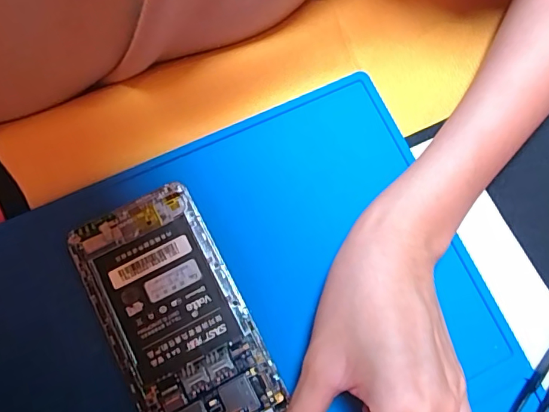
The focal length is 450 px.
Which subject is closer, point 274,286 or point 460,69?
point 274,286

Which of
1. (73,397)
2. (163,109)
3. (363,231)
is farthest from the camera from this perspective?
(163,109)

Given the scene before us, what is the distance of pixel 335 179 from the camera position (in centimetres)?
27.2

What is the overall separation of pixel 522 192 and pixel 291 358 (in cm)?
16.7

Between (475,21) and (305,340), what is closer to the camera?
(305,340)

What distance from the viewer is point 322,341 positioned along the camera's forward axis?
206mm

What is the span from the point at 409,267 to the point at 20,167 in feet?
0.726

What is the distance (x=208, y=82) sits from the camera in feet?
0.883

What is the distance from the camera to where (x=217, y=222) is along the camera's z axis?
26.1cm

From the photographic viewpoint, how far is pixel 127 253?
255 mm

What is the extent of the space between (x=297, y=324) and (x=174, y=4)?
0.566 feet

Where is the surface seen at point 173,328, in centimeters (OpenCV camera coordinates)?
(-5.4, 6.6, 24.5)

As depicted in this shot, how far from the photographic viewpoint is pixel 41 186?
271 mm

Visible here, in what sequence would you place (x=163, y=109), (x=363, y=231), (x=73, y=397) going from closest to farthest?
(x=363, y=231), (x=73, y=397), (x=163, y=109)

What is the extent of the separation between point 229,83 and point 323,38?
65 millimetres

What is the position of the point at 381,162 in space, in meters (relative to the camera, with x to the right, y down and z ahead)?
(0.065, -0.026, 0.269)

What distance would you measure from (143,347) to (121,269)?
44 millimetres

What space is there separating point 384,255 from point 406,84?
130 mm

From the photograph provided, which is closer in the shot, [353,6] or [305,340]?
[305,340]

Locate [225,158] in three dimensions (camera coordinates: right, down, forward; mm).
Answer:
(-29, -28, 274)

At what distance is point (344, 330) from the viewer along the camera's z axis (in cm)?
20.2

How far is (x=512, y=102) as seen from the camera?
0.221 meters

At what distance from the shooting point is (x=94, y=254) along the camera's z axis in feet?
0.835
